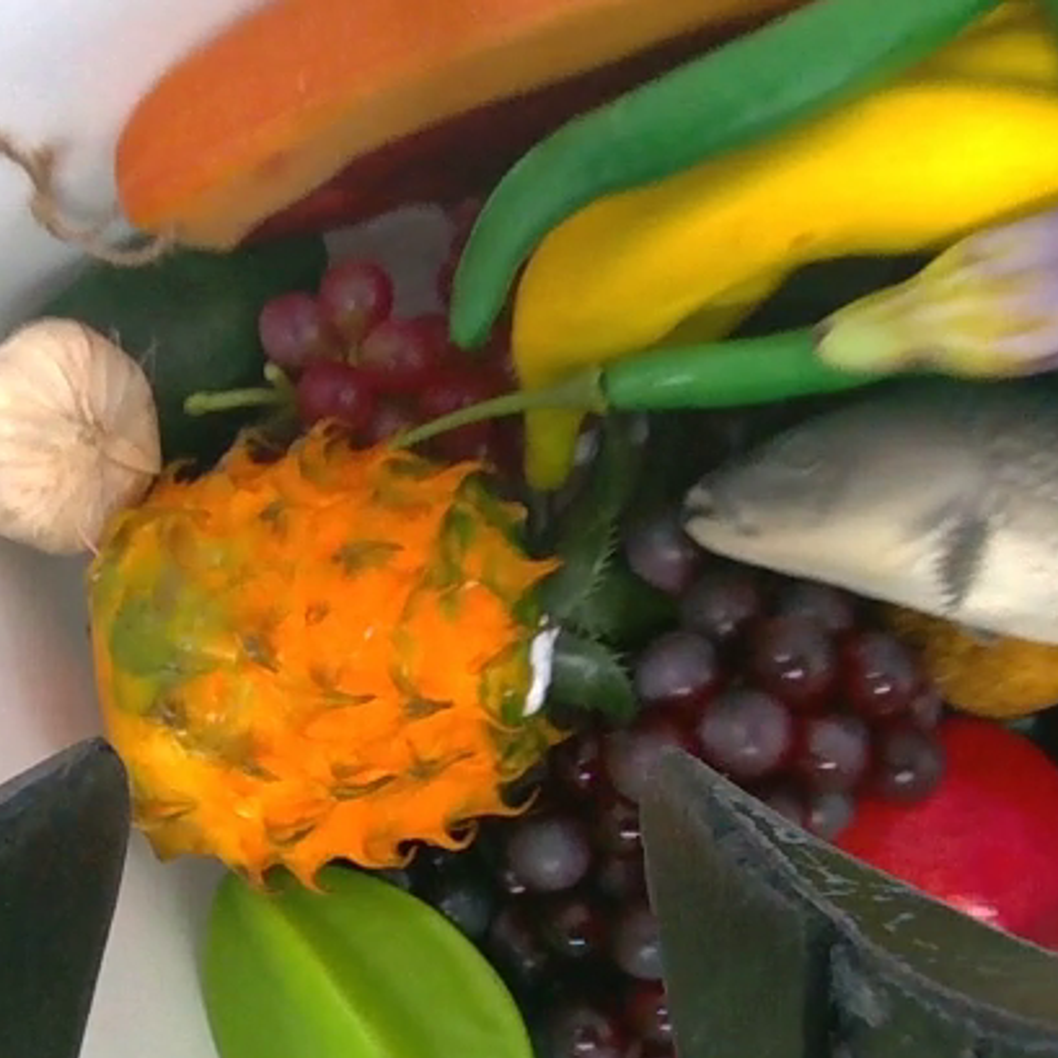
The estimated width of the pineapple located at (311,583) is 9.2cm.
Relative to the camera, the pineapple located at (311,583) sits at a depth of 22.1cm.
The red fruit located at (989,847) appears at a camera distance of 25.4cm.
